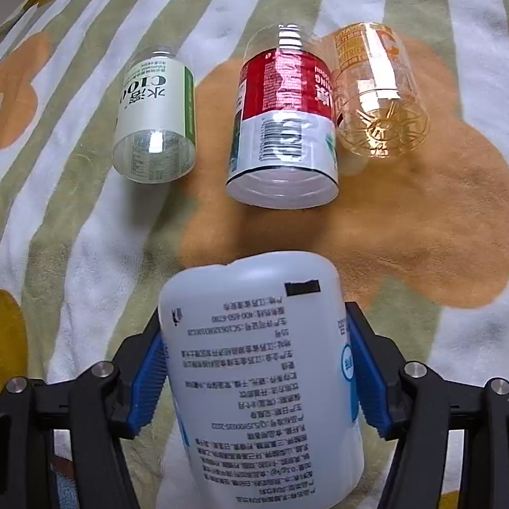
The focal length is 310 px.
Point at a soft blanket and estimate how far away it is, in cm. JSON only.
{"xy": [484, 50], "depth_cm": 18.9}
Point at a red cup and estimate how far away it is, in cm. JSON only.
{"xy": [284, 121], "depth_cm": 16.0}
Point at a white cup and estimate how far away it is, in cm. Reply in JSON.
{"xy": [261, 385], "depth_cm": 7.0}
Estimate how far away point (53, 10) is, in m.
0.392
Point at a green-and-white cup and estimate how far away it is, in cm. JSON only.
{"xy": [155, 121], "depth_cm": 18.5}
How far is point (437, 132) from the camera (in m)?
0.181
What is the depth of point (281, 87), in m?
0.167
